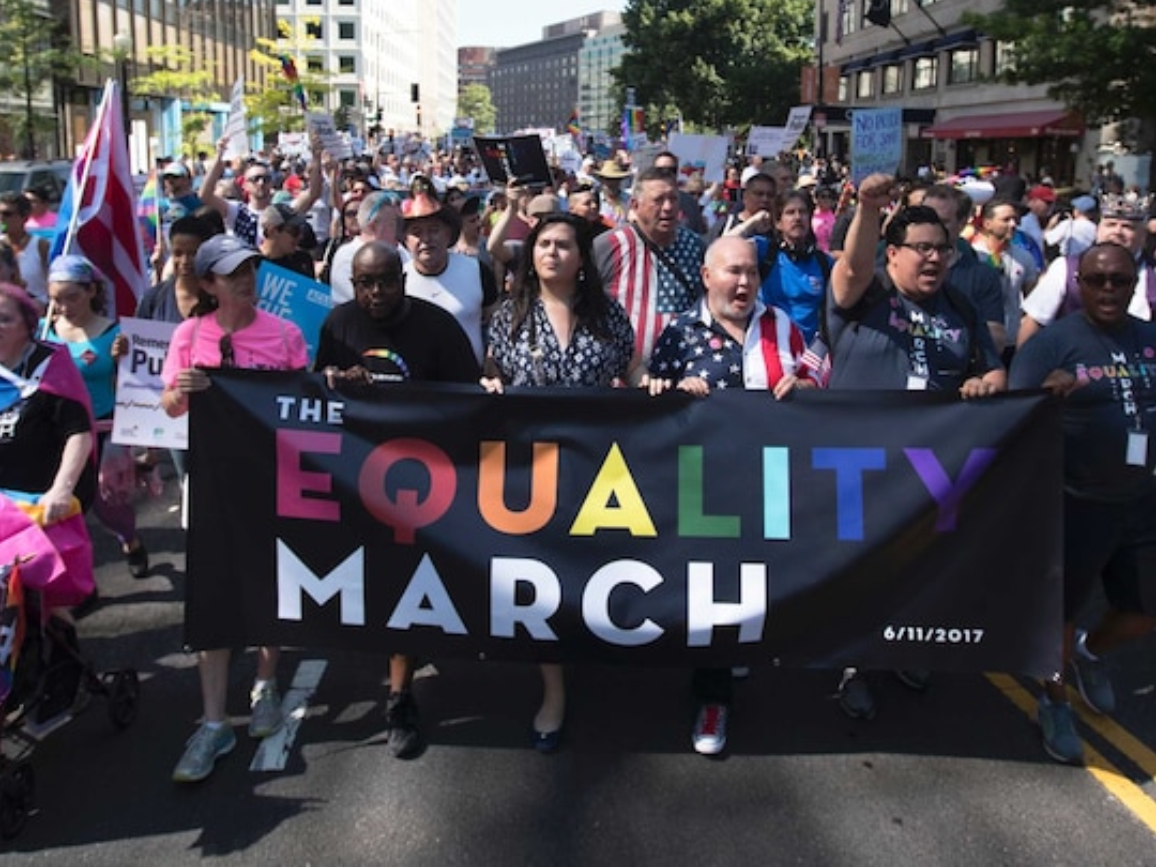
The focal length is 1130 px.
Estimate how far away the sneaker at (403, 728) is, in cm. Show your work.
Opposite edges: (398, 692), (406, 758)
True span across the view ≈ 24.6 cm
Span in pixels = √((406 - 398)² + (758 - 692)²) = 66 px
Distance = focal length · true span / span in pixels = 1130 · 24.6 / 66 = 421.2 cm
